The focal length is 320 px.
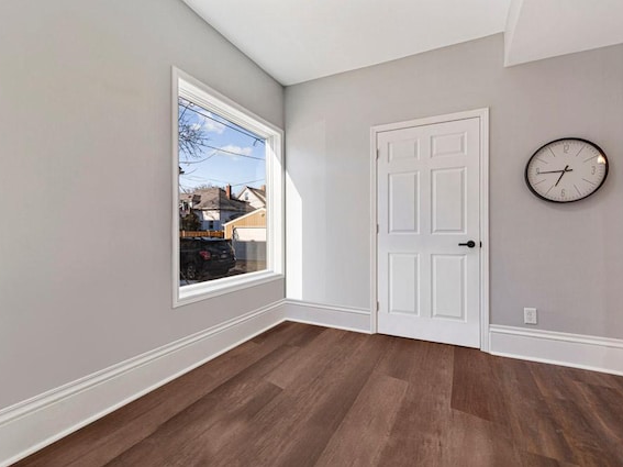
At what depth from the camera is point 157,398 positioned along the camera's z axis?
2.05 m

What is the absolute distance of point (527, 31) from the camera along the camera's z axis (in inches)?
86.7

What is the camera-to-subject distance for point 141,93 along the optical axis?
209 centimetres

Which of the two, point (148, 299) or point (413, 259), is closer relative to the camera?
point (148, 299)

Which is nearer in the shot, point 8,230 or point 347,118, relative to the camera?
point 8,230

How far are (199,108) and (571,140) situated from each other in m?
2.97

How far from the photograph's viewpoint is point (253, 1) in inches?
92.2

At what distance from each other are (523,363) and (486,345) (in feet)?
0.93

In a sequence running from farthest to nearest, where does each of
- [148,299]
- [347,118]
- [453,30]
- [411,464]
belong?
1. [347,118]
2. [453,30]
3. [148,299]
4. [411,464]

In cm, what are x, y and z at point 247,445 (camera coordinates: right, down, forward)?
(-32, 108, 162)

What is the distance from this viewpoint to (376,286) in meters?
3.16

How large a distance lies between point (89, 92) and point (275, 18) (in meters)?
1.49

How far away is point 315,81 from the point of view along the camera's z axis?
3.44m

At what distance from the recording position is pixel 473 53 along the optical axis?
2.73m

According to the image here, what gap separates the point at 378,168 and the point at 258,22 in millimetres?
1620

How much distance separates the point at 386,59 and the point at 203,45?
65.5 inches

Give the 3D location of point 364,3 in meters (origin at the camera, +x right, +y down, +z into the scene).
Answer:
(0.39, -1.69, 2.33)

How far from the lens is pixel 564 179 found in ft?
7.95

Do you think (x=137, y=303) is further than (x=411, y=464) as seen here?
Yes

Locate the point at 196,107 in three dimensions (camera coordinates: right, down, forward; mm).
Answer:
(-953, -1046, 2645)

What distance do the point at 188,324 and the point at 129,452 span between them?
0.93 m

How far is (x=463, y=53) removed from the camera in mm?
2767

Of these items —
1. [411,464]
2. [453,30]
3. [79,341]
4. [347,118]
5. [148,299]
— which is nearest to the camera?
[411,464]
